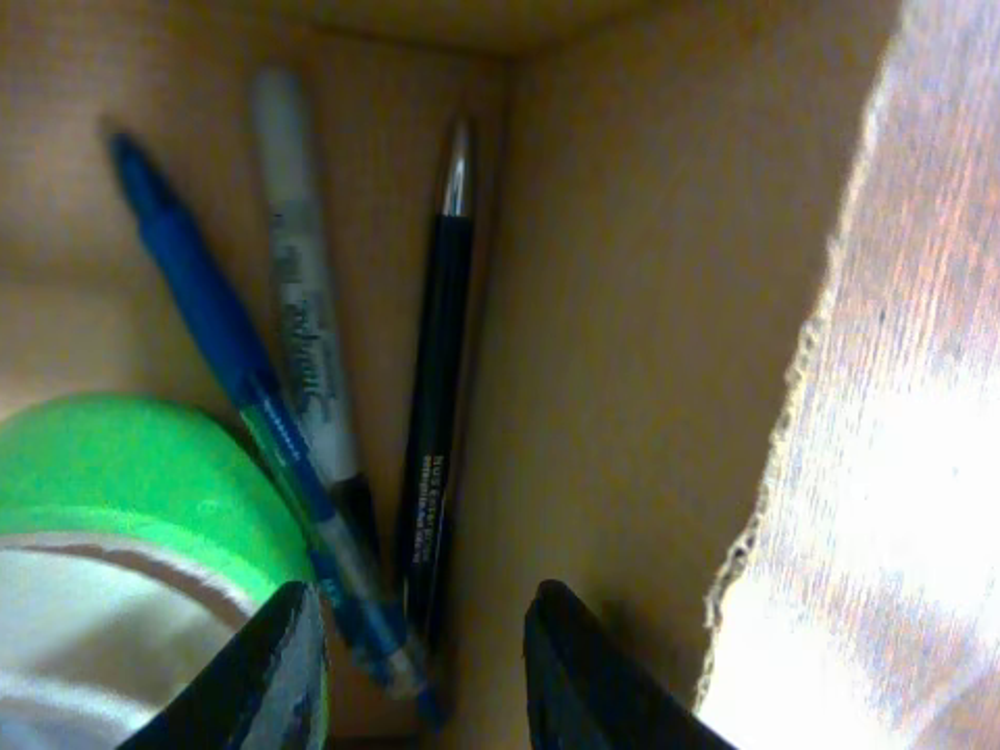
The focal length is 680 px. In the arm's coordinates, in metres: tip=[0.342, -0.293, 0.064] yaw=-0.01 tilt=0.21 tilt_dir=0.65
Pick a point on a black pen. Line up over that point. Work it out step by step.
Black pen: at (423, 511)
Where the gripper would land: (384, 419)
Error right in the picture ≈ 0.008 m
Error up in the picture ≈ -0.022 m
Picture right, in the arm's axes = (cos(yaw), sin(yaw)) = (cos(-0.01), sin(-0.01)) = (1.000, -0.010)
Picture up, in the arm's axes = (-sin(yaw), cos(yaw)) = (0.010, 1.000)
Move = error right · picture right + error up · picture up = 0.008 · (1.000, -0.010) + (-0.022) · (0.010, 1.000) = (0.008, -0.022) m
New position = tip + move = (0.342, -0.293) + (0.008, -0.022) = (0.350, -0.315) m
Distance to move = √(0.008² + (-0.022)²) = 0.023 m
Lined up before moving (within 0.02 m)? 0.023 ≥ 0.02, so no
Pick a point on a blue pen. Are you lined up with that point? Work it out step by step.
Blue pen: at (373, 628)
Where the gripper would land: (384, 419)
Error right in the picture ≈ -0.006 m
Error up in the picture ≈ -0.049 m
Picture right, in the arm's axes = (cos(yaw), sin(yaw)) = (cos(-0.01), sin(-0.01)) = (1.000, -0.010)
Picture up, in the arm's axes = (-sin(yaw), cos(yaw)) = (0.010, 1.000)
Move = error right · picture right + error up · picture up = -0.006 · (1.000, -0.010) + (-0.049) · (0.010, 1.000) = (-0.006, -0.049) m
New position = tip + move = (0.342, -0.293) + (-0.006, -0.049) = (0.336, -0.342) m
Distance to move = √((-0.006)² + (-0.049)²) = 0.049 m
Lined up (within 0.02 m)? 0.049 ≥ 0.02, so no
